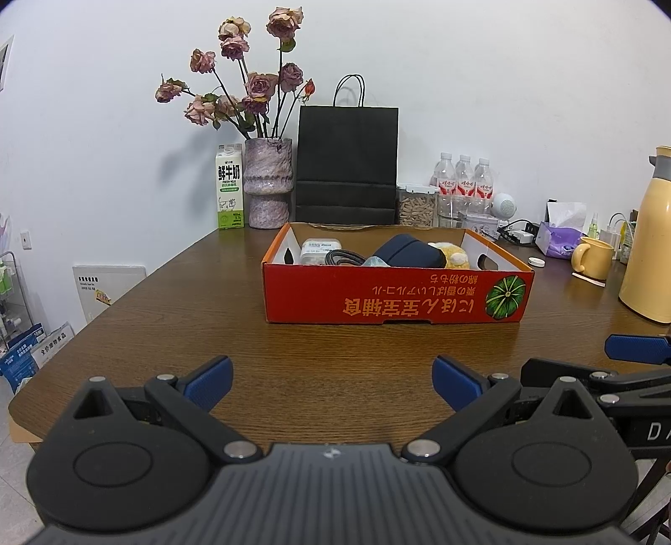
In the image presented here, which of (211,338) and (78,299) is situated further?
(78,299)

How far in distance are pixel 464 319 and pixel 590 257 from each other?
0.459 m

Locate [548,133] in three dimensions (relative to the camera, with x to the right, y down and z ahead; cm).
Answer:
(70.4, -48.2, 76.4)

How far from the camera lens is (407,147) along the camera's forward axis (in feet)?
2.695

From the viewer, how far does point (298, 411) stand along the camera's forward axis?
0.748 feet

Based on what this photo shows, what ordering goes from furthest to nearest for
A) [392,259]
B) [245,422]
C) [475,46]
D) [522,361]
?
[475,46], [392,259], [522,361], [245,422]

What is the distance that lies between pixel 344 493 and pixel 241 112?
0.862 m

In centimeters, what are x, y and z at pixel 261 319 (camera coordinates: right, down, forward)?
(-8.6, 4.5, 36.2)

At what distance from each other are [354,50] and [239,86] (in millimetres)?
352

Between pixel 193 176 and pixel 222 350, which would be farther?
pixel 193 176

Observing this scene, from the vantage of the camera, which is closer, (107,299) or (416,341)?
(416,341)

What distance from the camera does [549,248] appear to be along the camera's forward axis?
65.4 centimetres

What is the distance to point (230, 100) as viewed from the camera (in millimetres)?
662

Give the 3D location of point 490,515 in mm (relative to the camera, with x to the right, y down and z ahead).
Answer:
(27, 40, 37)

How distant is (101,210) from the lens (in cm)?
90.5

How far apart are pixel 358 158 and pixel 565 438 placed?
766 millimetres

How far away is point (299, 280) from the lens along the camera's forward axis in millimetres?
324

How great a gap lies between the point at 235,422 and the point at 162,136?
3.142ft

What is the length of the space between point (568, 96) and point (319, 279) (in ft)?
3.601

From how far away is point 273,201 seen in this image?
0.784m

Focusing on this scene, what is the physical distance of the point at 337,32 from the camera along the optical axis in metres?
0.697

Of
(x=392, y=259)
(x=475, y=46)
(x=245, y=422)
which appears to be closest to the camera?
(x=245, y=422)

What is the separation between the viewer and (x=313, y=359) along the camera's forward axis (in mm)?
293
